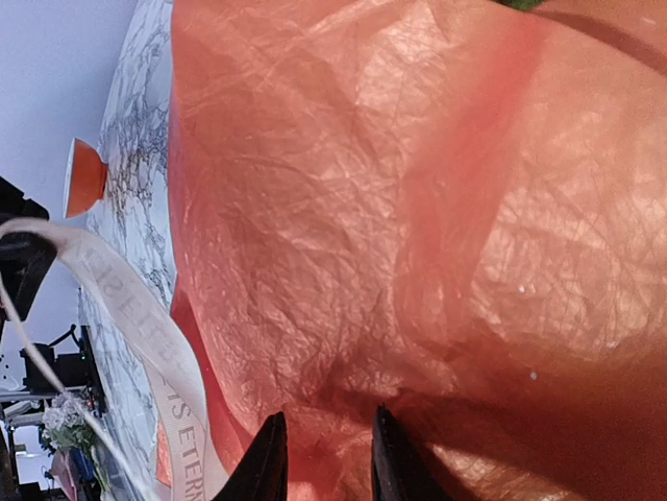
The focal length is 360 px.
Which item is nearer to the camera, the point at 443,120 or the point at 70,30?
the point at 443,120

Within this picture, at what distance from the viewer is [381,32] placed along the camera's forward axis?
0.290 feet

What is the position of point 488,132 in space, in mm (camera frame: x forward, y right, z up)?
(73, 37, 26)

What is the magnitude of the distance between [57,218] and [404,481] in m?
0.77

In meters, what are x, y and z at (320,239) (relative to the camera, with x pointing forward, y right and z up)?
(0.100, -0.001, 0.002)

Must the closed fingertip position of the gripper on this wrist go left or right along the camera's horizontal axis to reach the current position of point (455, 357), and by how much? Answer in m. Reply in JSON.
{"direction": "right", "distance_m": 0.028}

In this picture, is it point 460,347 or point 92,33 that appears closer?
point 460,347

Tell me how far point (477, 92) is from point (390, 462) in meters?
0.09

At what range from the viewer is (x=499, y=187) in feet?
0.23

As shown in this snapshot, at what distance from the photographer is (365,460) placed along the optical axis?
0.302ft

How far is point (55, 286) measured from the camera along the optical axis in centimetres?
63.9

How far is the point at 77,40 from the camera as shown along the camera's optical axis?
479 mm

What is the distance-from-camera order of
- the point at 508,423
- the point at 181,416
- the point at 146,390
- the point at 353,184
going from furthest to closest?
the point at 146,390 > the point at 181,416 > the point at 353,184 > the point at 508,423

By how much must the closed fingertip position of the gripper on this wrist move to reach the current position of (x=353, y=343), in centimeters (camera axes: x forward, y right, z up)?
(0.1, 0.7, 2.6)

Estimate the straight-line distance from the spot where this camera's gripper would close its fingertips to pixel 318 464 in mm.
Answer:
20

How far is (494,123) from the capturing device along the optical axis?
0.07 m

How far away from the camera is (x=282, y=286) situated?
10.7 centimetres

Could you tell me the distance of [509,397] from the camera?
0.214 ft

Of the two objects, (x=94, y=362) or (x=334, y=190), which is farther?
(x=94, y=362)

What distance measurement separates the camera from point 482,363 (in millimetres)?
69

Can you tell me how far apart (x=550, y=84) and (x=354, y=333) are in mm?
79

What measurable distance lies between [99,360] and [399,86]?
58.0 cm

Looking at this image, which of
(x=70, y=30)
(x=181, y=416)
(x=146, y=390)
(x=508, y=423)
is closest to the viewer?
(x=508, y=423)

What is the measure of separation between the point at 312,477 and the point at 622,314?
0.10 m

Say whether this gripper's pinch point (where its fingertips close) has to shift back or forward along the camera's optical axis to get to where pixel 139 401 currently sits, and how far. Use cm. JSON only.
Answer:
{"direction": "forward", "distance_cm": 20.7}

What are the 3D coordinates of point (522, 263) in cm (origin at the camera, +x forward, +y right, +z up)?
(6.7, 4.1, -0.3)
